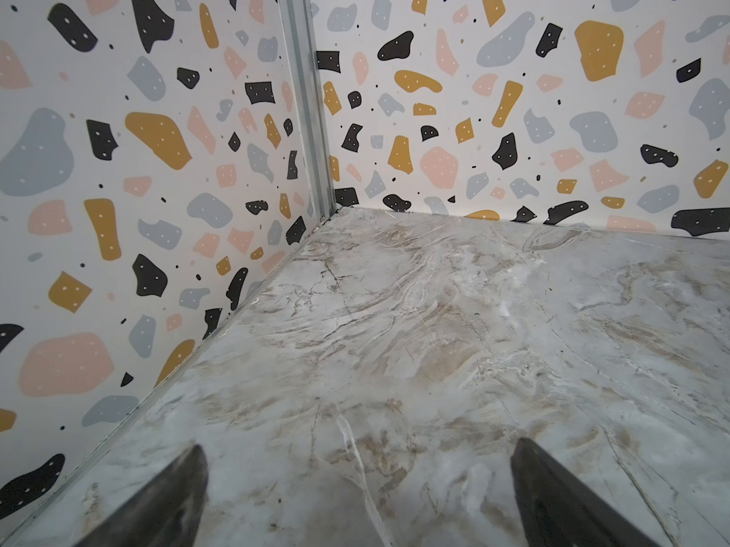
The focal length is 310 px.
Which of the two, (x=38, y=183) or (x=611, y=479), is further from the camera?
(x=38, y=183)

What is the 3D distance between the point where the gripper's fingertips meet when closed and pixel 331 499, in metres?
0.12

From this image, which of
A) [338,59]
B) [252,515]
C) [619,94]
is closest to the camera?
[252,515]

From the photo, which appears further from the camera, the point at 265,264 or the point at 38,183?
the point at 265,264

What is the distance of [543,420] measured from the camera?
0.21 metres

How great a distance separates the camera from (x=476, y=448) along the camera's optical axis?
0.20 meters

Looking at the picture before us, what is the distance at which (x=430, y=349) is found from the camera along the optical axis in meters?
0.27

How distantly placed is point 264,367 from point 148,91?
26.1 centimetres

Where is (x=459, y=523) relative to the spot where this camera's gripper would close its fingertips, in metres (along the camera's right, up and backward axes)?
(0.056, -0.076, -0.077)

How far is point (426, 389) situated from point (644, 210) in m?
0.40

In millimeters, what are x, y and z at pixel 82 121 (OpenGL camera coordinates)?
(-223, 112, -245)

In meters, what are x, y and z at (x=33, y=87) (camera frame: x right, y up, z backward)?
(-0.233, 0.122, -0.218)

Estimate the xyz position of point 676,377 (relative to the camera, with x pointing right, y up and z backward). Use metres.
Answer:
(0.232, -0.073, -0.231)

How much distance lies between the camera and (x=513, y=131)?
16.81 inches

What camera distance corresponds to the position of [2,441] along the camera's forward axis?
0.696 feet

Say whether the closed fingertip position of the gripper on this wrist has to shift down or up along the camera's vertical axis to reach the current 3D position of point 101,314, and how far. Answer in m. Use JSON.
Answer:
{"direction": "up", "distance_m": 0.021}

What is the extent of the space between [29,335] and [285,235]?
0.32 m

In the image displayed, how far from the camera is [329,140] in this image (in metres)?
0.52

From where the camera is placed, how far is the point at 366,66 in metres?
0.45

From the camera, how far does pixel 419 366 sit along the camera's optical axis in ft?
0.84

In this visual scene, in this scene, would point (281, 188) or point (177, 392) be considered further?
point (281, 188)

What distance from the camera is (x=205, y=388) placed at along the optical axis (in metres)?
0.25

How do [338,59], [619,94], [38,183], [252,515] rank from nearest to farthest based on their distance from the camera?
[252,515]
[38,183]
[619,94]
[338,59]

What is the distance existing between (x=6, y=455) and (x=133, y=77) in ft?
0.98

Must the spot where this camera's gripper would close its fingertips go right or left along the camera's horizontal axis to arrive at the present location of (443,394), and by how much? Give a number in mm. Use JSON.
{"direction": "right", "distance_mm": 63}

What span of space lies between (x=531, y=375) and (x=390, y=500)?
14.1cm
